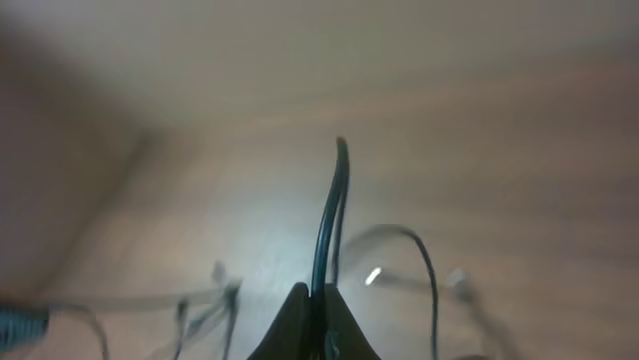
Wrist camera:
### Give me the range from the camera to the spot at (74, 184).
The z-distance from the camera to the spot at (74, 184) is 843 millimeters.

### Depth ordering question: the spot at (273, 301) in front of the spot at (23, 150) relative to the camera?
Yes.

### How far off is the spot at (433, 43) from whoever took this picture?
From where the picture was taken, the spot at (433, 43) is about 501 millimeters away.

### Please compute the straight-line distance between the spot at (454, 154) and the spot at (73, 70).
The real-world distance between the spot at (454, 154) and the spot at (73, 70) is approximately 913 millimeters.

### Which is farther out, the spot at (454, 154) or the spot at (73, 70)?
In this photo, of the spot at (454, 154) and the spot at (73, 70), the more distant one is the spot at (73, 70).

